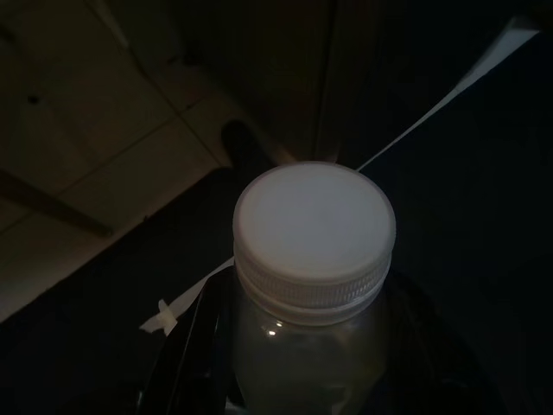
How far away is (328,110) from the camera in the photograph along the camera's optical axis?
11.15 inches

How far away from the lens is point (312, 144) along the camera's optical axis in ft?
1.211

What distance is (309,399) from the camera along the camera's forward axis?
0.087 meters

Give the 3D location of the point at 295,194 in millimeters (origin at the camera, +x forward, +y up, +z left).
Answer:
(84, 2, -4)

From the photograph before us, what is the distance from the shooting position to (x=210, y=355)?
0.229 feet

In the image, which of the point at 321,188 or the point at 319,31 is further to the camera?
the point at 319,31

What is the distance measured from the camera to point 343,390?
8.5 cm

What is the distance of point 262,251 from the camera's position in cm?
7.2

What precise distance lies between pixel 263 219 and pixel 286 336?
27 millimetres

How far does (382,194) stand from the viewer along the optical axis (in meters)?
0.086

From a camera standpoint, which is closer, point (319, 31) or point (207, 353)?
point (207, 353)

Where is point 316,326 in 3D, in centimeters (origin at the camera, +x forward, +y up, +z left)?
(7.7, -2.7, -0.9)

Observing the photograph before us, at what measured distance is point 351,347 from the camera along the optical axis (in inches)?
3.19

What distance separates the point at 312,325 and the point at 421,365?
23 mm

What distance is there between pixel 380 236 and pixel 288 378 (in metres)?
0.041

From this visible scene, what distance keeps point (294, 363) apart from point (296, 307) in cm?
1.8

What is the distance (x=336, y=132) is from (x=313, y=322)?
0.807ft

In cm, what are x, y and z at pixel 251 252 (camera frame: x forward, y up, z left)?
(7.2, -1.0, 0.5)

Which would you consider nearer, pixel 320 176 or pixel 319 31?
pixel 320 176

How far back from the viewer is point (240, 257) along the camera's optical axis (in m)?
0.077

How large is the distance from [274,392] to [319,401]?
11mm
